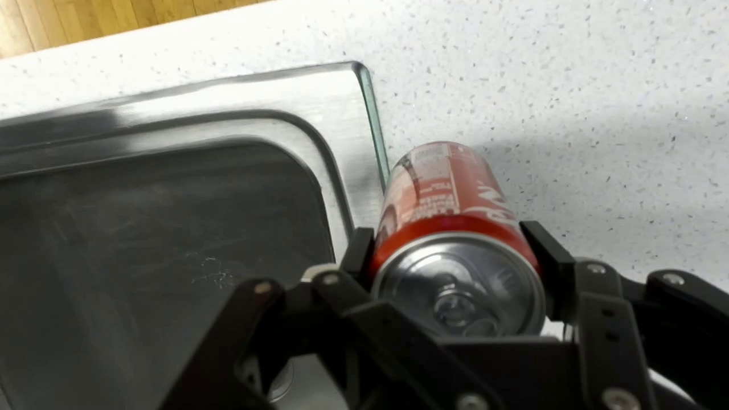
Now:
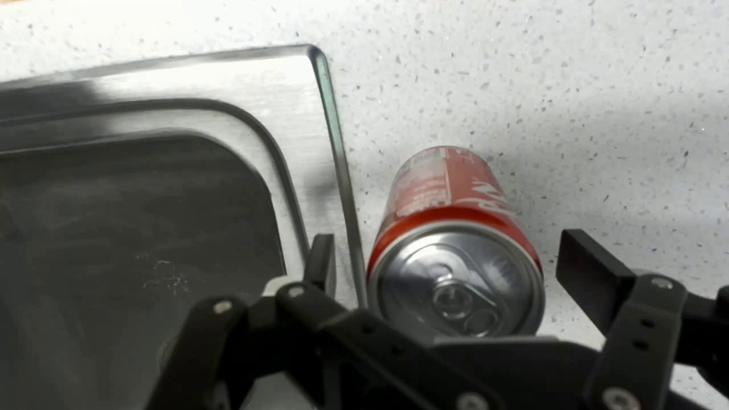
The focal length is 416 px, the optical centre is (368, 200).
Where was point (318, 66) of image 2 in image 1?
[362, 79]
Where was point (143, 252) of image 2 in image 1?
[192, 251]
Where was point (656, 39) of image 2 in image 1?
[643, 45]
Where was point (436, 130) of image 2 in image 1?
[462, 128]
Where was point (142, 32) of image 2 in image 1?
[215, 57]
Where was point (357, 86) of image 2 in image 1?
[395, 94]
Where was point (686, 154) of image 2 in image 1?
[673, 138]
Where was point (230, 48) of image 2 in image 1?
[288, 67]
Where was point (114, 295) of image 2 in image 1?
[165, 291]
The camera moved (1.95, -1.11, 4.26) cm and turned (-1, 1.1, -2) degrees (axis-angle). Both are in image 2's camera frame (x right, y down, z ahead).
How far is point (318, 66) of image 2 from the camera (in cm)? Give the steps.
Same point in image 1: (362, 79)
Lens distortion: small
Without the rotation = (362, 79) rotated by (1, -1.1, 2) degrees = (358, 71)
Parallax in x = 358 - 318 = 40 px
Pixels from centre = 358 - 368 = -10 px
Depth = (focal length · move right - pixels from centre · move ahead) / parallax = (416 · 1.95 - (-10) · 4.26) / 40 = (811.2 - (-42.6)) / 40 = 853.8 / 40 = 21.3 cm
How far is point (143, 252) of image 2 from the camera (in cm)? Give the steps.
Same point in image 1: (192, 251)
Lens distortion: small
Without the rotation = (192, 251) rotated by (1, -1.1, 2) degrees = (181, 238)
Parallax in x = 181 - 143 = 38 px
Pixels from centre = 181 - 368 = -187 px
Depth = (focal length · move right - pixels from centre · move ahead) / parallax = (416 · 1.95 - (-187) · 4.26) / 38 = (811.2 - (-796.62)) / 38 = 1607.82 / 38 = 42.3 cm
